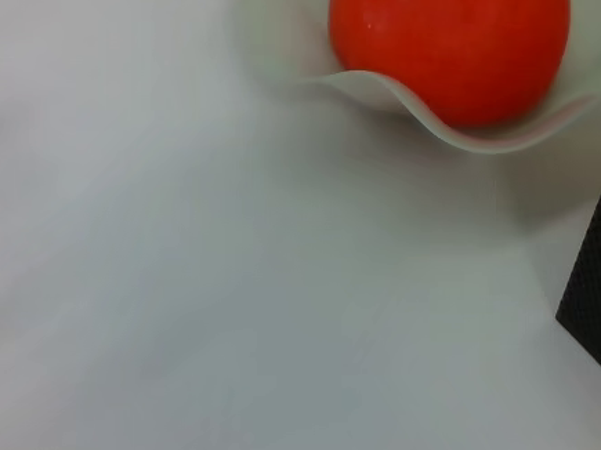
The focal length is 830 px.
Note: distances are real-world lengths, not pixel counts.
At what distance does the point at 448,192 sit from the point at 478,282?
39 millimetres

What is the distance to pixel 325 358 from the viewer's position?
26.5 cm

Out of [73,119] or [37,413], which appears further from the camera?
[73,119]

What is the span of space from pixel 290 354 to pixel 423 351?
0.139 feet

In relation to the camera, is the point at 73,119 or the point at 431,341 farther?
the point at 73,119

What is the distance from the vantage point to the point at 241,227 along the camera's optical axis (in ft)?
0.977

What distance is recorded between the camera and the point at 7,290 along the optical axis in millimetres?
291

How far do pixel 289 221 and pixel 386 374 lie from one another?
0.068m

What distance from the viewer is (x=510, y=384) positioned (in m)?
0.254

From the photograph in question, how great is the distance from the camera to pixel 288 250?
29.0 cm

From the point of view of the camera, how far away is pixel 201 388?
26.3cm

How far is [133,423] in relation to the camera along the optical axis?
0.259 m

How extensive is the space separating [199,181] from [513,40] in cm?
12.1

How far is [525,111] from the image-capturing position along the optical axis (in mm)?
301

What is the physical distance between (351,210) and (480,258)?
0.160 feet

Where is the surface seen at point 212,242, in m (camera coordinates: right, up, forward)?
(-0.031, -0.006, 0.295)

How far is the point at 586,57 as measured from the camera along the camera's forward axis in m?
0.321

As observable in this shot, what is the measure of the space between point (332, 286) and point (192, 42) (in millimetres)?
131

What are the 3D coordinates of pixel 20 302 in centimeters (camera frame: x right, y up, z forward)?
(-9.4, -2.6, 28.8)

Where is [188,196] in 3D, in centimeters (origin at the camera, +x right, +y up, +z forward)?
(-4.0, 1.0, 30.8)

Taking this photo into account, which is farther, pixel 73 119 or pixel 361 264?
pixel 73 119
